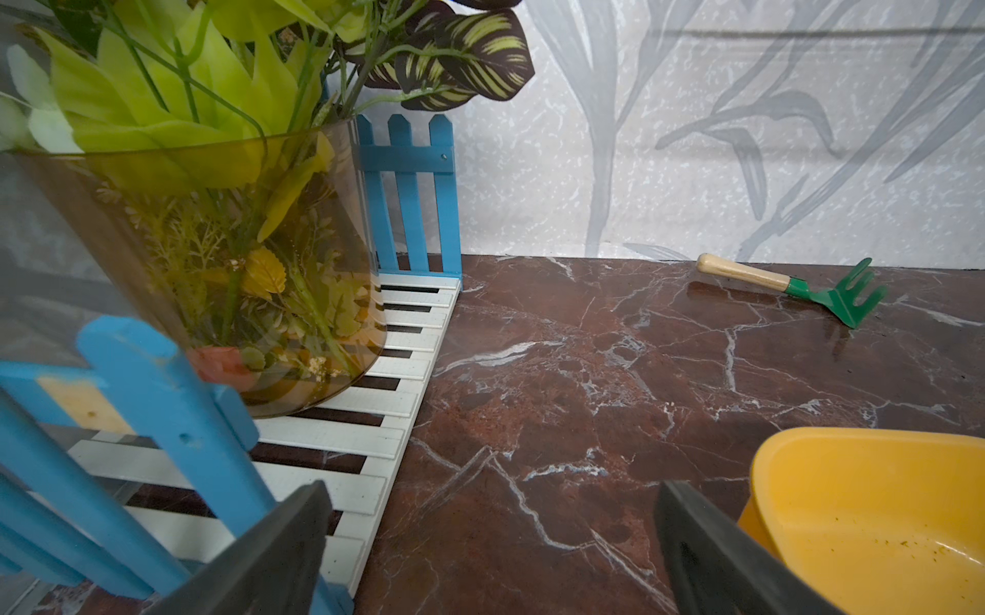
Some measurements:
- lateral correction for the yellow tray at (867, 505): Right
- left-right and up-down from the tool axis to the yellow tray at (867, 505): 0.205 m right and 0.087 m down
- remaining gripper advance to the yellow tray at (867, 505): 0.059 m
